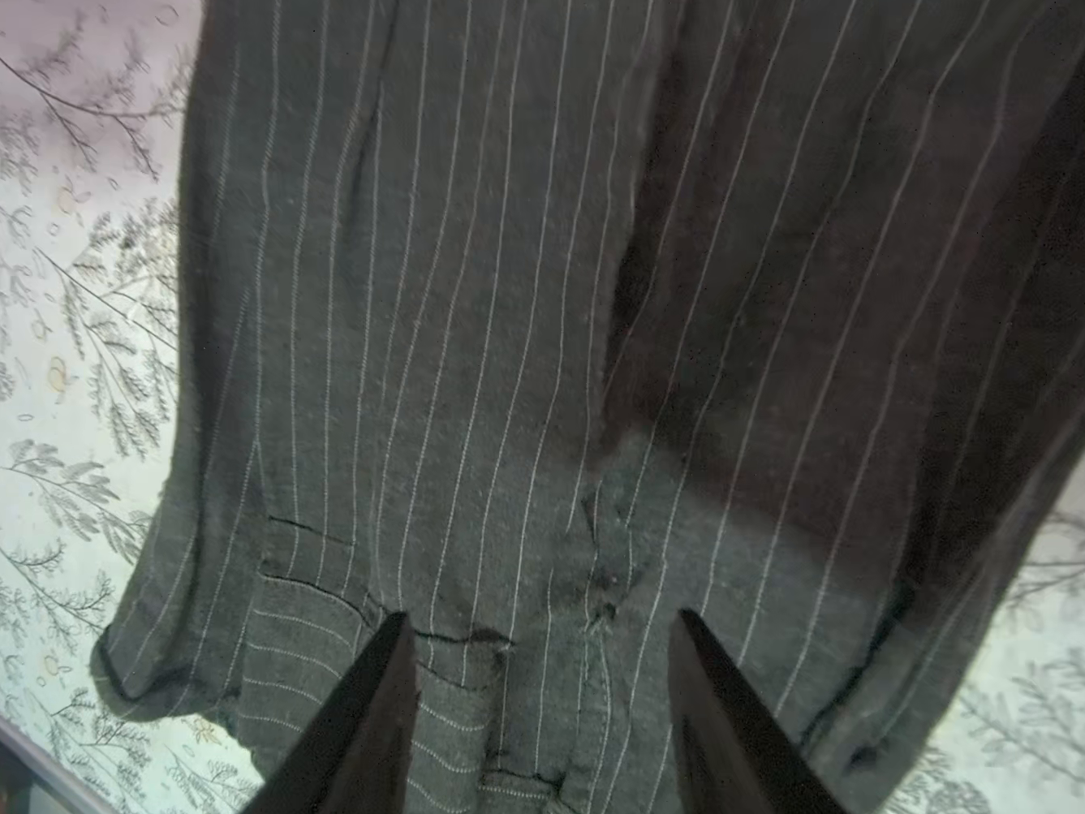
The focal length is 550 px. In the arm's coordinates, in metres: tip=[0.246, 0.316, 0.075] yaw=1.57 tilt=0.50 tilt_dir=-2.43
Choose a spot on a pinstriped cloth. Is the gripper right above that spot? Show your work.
Pinstriped cloth: pixel (710, 193)
Spot straight below the gripper: (603, 522)
Error right in the picture ≈ 0.026 m
Error up in the picture ≈ 0.078 m
Picture right, in the arm's axes = (cos(yaw), sin(yaw)) = (cos(1.57), sin(1.57)) = (0.001, 1.000)
Picture up, in the arm's axes = (-sin(yaw), cos(yaw)) = (-1.000, 0.001)
Move = error right × picture right + error up × picture up = 0.026 × (0.001, 1.000) + 0.078 × (-1.000, 0.001) = (-0.078, 0.026) m
Goal = tip + move = (0.246, 0.316) + (-0.078, 0.026) = (0.168, 0.342) m
Distance to move = √((-0.078)² + 0.026²) = 0.082 m
Lined up (within 0.02 m)? 0.082 ≥ 0.02, so no
